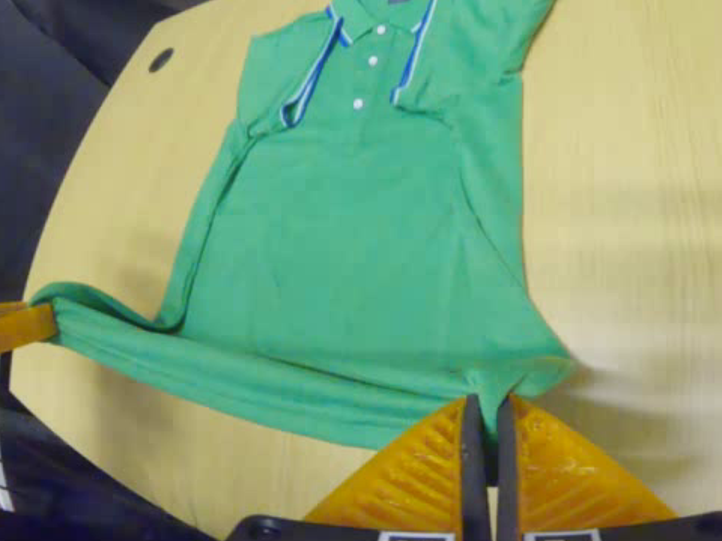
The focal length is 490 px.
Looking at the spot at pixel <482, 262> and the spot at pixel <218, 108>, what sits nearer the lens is the spot at pixel <482, 262>.
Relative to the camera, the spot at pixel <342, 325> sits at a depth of 32.2cm.
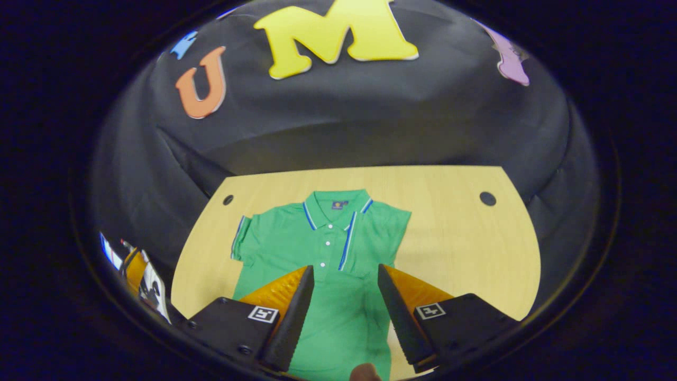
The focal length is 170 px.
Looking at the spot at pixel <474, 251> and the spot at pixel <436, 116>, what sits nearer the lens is the spot at pixel <474, 251>.
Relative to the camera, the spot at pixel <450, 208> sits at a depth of 34.7cm.
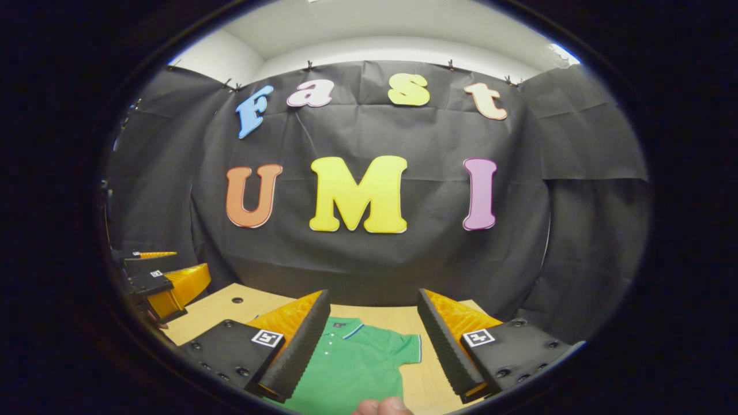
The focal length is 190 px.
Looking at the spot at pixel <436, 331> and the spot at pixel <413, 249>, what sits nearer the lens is the spot at pixel <436, 331>.
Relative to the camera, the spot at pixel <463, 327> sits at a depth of 7.4cm.
